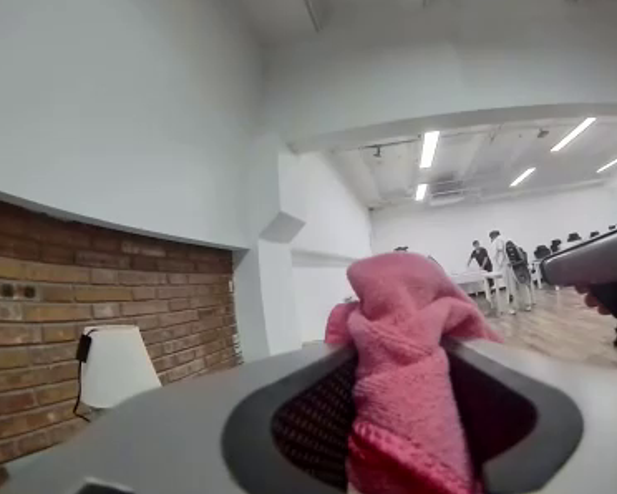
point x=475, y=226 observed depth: 15ft
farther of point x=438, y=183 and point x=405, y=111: point x=438, y=183
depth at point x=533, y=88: 3ft
